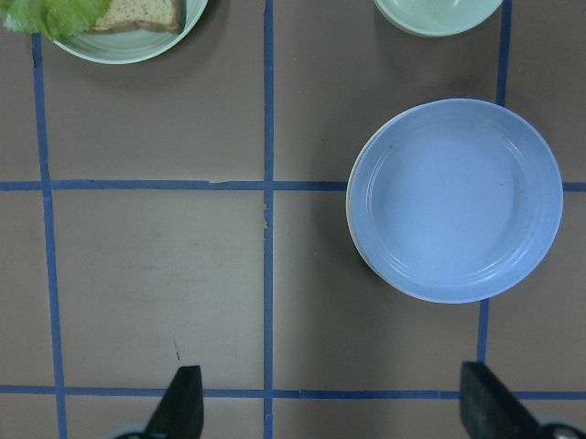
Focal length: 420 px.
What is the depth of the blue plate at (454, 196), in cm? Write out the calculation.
Physical span ≈ 21.3 cm
Opposite edges: (346, 200), (562, 200)
Span in the image = 562 − 346 = 216 px
Depth = focal length × physical span ÷ span in the image = 420 × 21.3 ÷ 216 = 41.4 cm
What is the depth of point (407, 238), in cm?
45.5
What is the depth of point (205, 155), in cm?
45.7
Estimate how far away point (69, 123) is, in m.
0.453
